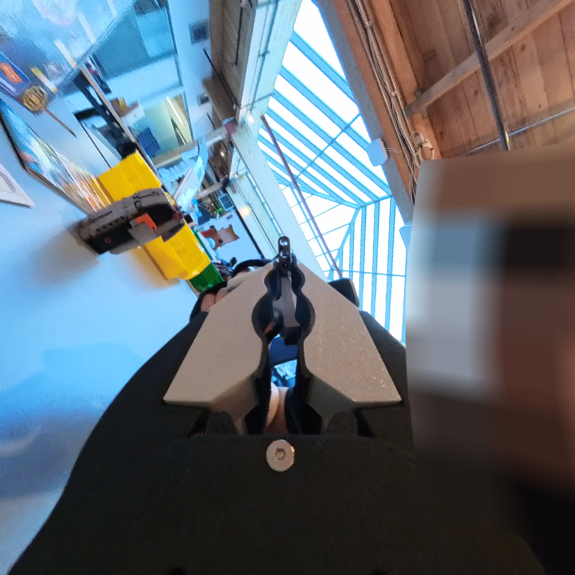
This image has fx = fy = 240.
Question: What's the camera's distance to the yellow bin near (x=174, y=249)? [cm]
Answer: 57.1cm from the camera.

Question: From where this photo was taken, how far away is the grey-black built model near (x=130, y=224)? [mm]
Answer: Depth: 311mm.

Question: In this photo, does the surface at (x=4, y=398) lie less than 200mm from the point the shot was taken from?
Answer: yes

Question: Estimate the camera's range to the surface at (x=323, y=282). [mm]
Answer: It's about 113mm away.

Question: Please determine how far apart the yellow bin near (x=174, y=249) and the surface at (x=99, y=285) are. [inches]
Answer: Around 12.4in.

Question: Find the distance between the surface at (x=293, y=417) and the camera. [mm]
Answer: That's 283mm.

